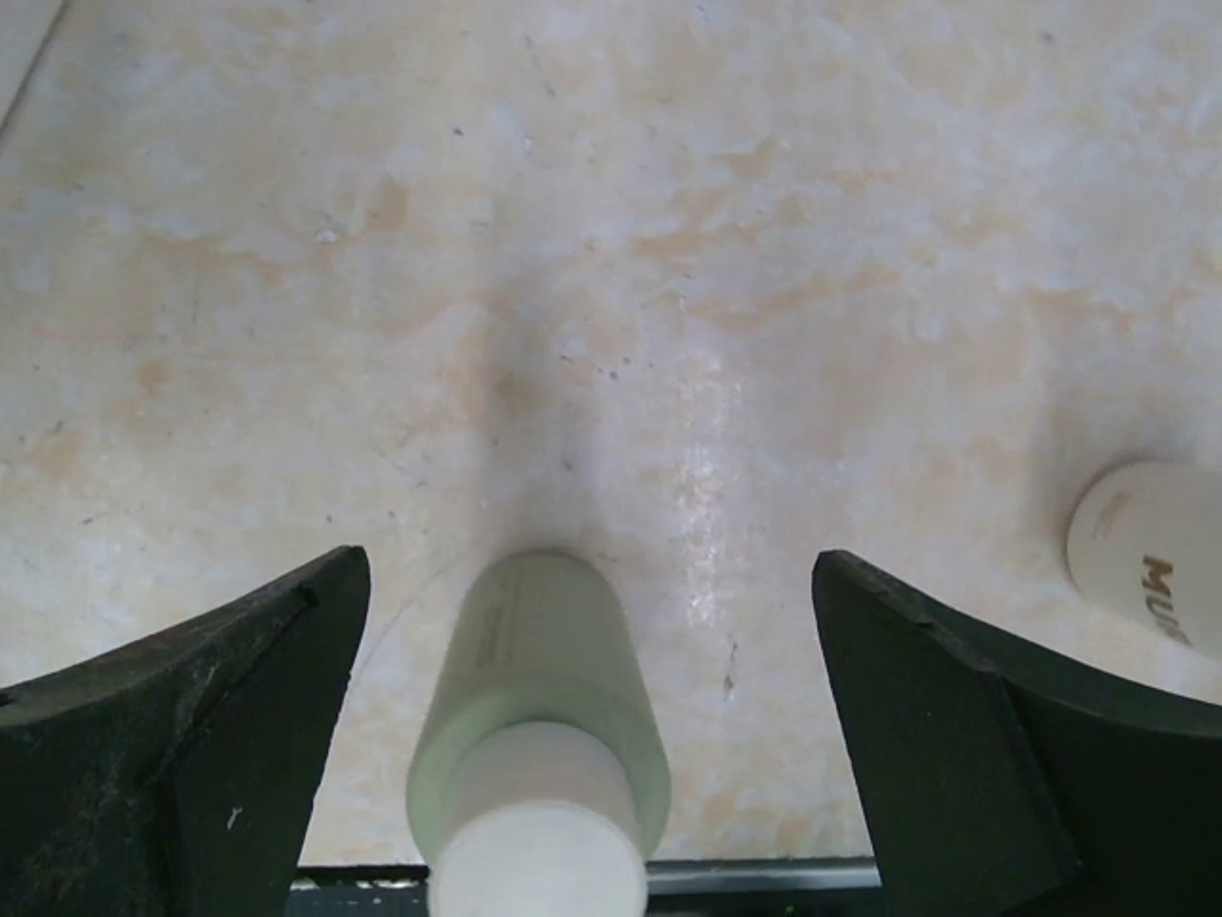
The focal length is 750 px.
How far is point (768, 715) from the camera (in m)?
0.327
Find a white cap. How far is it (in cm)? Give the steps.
Position in the image: (541, 841)
Endpoints: (447, 819), (634, 819)
Apparent size = 634 − 447 = 187 px
Real size ≈ 4.1 cm
Depth = focal length × real size / apparent size = 750 × 4.1 / 187 = 16.4 cm
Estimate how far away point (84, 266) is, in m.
0.277
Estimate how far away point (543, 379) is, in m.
0.298
